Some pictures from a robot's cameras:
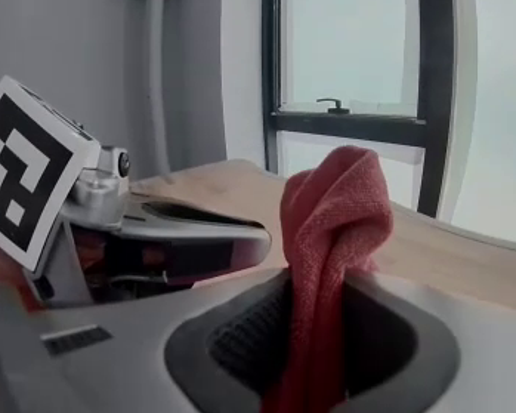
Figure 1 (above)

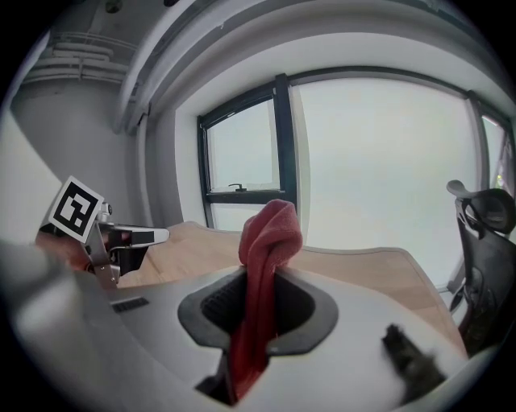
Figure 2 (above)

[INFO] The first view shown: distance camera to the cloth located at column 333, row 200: 9.4 cm
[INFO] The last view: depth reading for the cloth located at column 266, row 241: 9.1 cm
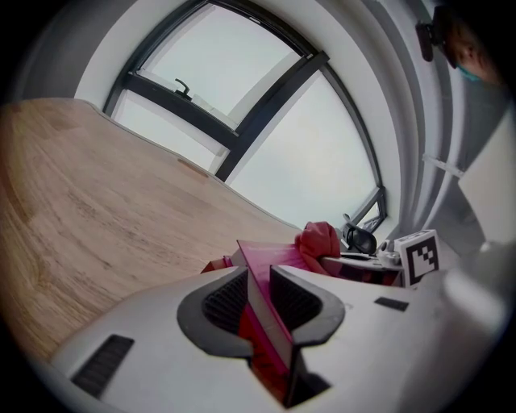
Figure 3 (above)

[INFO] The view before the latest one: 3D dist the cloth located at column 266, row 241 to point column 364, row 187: 82.8 cm
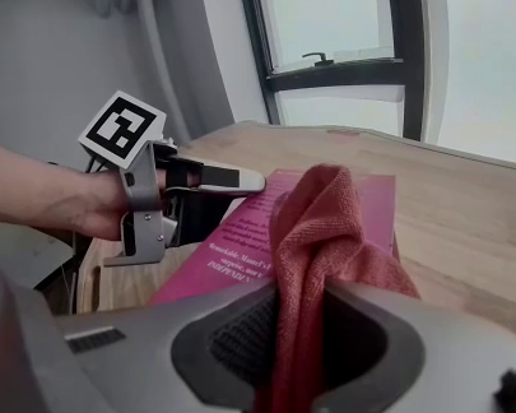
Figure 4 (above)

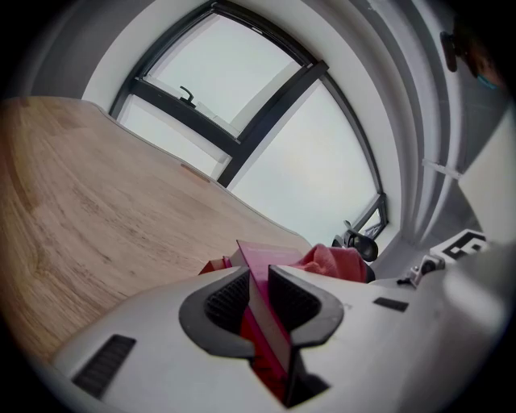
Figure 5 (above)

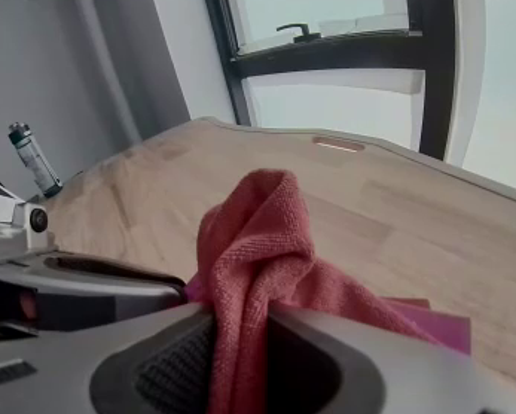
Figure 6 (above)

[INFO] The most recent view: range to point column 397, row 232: 22.2 cm
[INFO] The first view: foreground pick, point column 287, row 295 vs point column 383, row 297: point column 383, row 297
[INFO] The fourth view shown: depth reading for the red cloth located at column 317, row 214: 9.6 cm
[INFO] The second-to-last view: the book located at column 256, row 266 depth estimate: 11.5 cm
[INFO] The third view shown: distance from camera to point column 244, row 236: 26.7 cm
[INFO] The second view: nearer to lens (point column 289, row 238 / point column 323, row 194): point column 289, row 238
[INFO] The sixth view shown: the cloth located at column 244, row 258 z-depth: 9.6 cm
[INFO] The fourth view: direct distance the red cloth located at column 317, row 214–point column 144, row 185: 14.6 cm
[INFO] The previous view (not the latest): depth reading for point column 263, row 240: 33.2 cm
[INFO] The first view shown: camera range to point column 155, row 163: 161.7 cm
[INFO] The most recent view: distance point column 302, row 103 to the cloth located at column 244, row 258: 96.0 cm
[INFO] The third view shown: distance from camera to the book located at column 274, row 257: 14.7 cm
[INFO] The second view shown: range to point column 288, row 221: 9.7 cm
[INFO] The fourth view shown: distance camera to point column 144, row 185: 16.2 cm
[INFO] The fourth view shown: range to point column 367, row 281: 9.5 cm
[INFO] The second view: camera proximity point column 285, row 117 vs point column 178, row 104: point column 285, row 117
